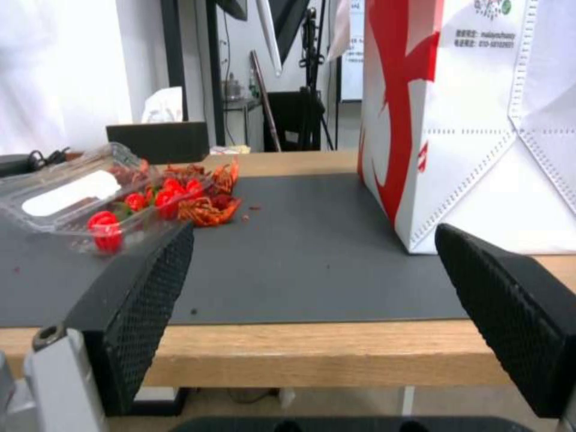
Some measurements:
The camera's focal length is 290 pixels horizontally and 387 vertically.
3D dist point (147, 231) to point (224, 45) = 268.7 cm
farther item, point (193, 127) vs point (224, 45) = point (224, 45)
point (162, 108) depth (from camera) = 76.7 cm
point (75, 359) z distance from camera = 6.3 cm
depth to point (187, 341) = 21.8 cm
